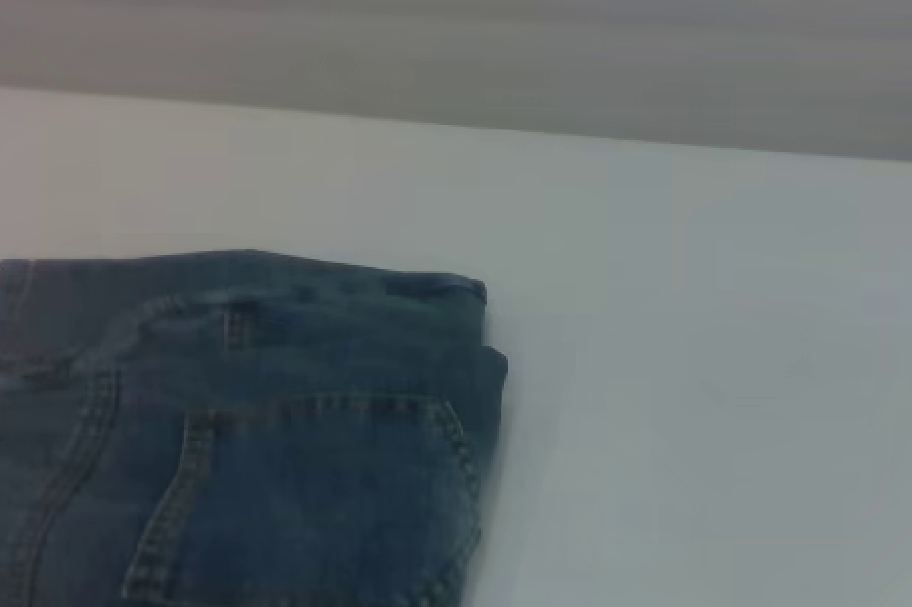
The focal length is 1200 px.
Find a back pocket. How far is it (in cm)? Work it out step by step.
Position in the image: (323, 507)
Edge pixels: (167, 490), (477, 519)
Span in pixels = √((477 − 167)² + (519 − 490)²) = 311 px
Actual span ≈ 12.8 cm
Distance from the camera = focal length × actual span ÷ span in pixels = 1200 × 12.8 ÷ 311 = 49.4 cm
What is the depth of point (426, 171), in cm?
73.4
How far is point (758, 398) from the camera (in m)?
0.61
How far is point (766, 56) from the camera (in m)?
0.79
